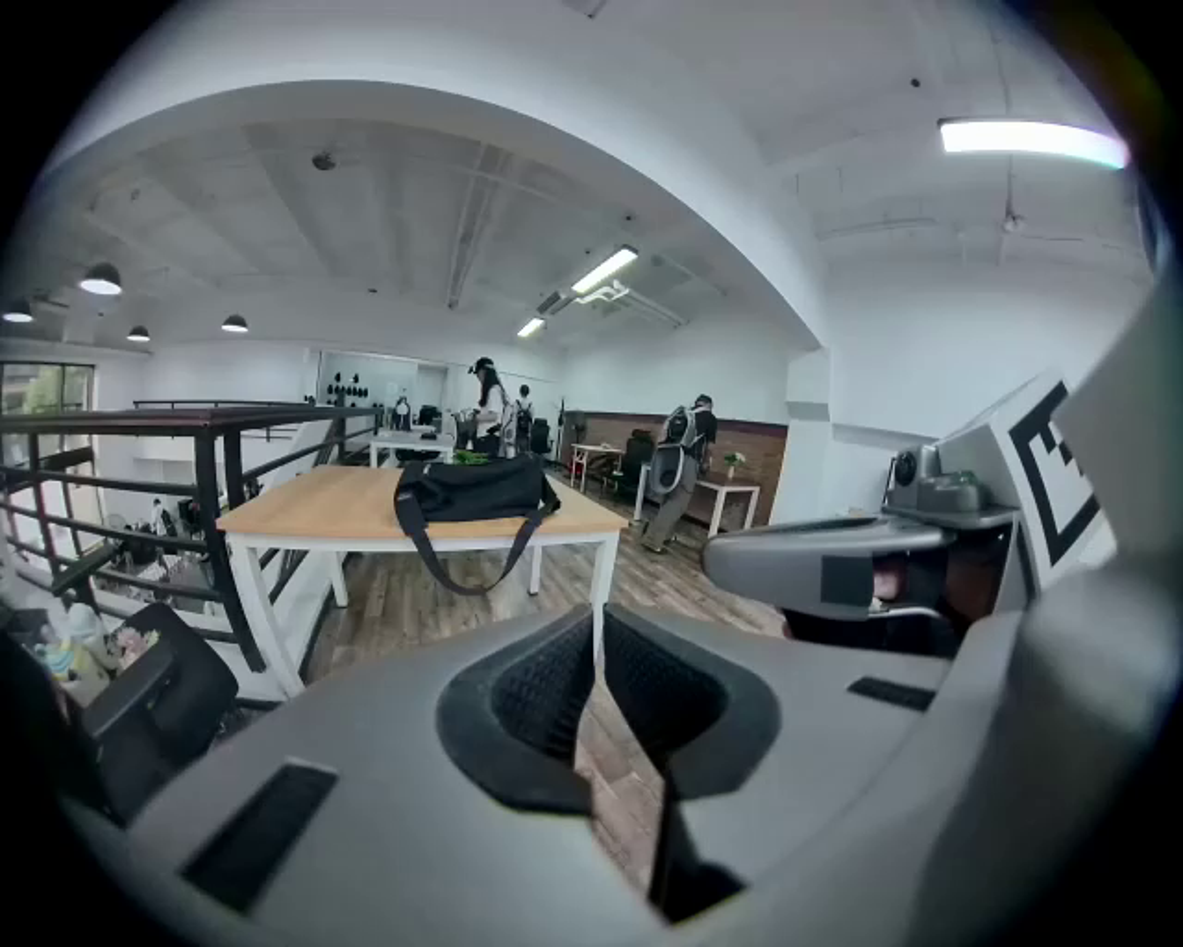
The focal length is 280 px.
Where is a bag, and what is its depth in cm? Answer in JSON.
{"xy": [511, 489], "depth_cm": 82.1}
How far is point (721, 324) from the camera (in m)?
3.158
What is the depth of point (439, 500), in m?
0.672
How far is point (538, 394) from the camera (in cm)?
642.9
